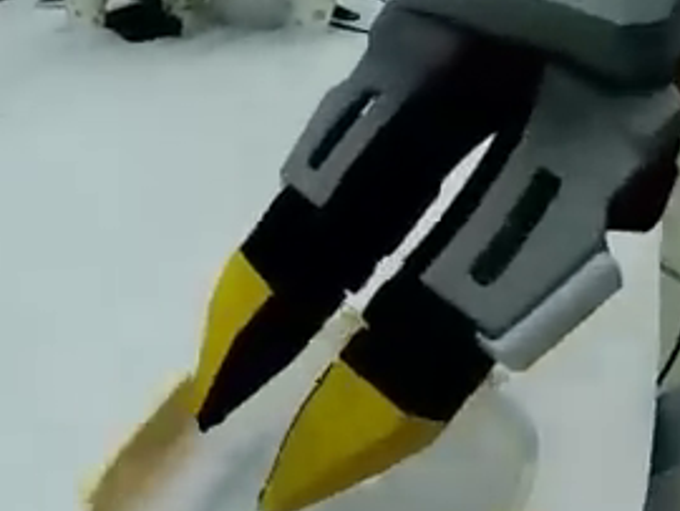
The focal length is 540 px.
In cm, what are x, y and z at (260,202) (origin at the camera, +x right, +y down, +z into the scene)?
(-5.5, -3.7, 36.9)

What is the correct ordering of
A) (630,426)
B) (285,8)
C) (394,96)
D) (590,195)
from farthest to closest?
(285,8) → (630,426) → (394,96) → (590,195)

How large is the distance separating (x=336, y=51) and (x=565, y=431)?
0.540m

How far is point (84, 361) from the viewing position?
0.248m

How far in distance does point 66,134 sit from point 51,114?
0.055 m

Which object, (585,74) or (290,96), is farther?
(290,96)

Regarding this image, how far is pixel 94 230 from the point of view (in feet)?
1.070

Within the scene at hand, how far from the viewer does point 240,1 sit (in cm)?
65.6

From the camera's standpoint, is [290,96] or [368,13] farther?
[368,13]

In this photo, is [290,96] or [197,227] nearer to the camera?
[197,227]

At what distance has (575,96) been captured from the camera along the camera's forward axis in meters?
0.098

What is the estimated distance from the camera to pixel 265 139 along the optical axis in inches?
17.30

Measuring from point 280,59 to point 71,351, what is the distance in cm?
45.0

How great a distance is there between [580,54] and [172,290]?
0.253 m

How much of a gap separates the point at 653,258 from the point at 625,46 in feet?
1.250

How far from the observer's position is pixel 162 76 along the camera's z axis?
0.530 metres

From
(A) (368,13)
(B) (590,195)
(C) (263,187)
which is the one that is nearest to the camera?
(B) (590,195)

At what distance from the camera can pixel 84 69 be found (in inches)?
21.38

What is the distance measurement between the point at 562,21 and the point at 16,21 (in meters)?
0.933

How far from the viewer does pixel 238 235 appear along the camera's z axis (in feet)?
1.111

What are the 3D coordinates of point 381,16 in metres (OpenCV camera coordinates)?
(0.011, -0.067, 0.137)

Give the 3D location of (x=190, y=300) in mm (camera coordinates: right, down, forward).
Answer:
(-84, 24, 290)

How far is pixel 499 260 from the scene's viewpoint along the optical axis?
0.102m
